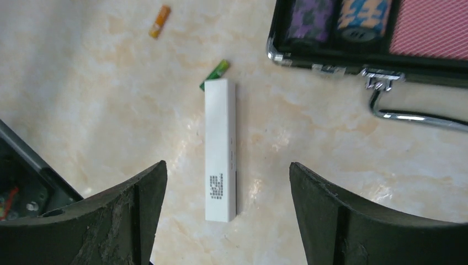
Q: With a tolerance of 2 centimeters, is the gripper pointed at the green battery?
A: No.
Q: The case located at x=335, y=60, left or right of the fingertips, and how much?
A: 9.3 centimeters right.
Q: Along the viewing direction, how far away is the green battery?
A: About 27.7 centimeters.
Q: How far forward of the tool tip is the case located at x=335, y=60, along the tool axis?
A: About 10.1 centimeters.
